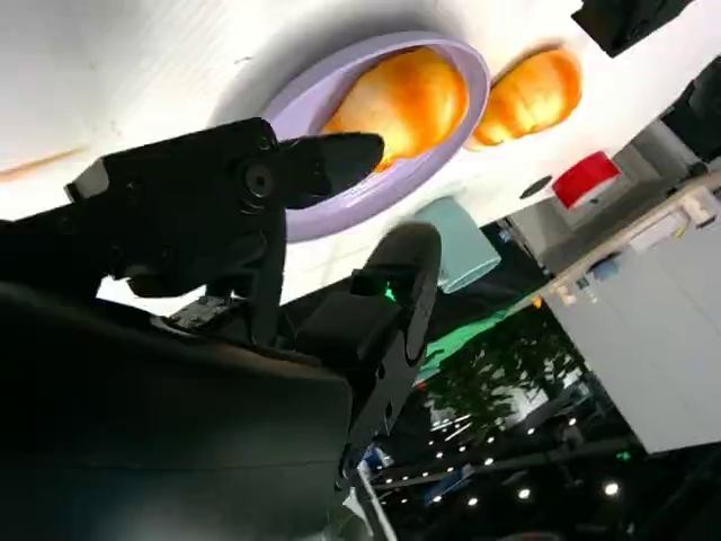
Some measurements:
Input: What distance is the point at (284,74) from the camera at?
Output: Roughly 23.2 centimetres
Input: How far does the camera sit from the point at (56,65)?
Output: Roughly 16.8 centimetres
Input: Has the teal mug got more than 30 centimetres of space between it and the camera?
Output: Yes
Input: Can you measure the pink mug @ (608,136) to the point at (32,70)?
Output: I can't answer that: there isn't a pink mug in the photo.
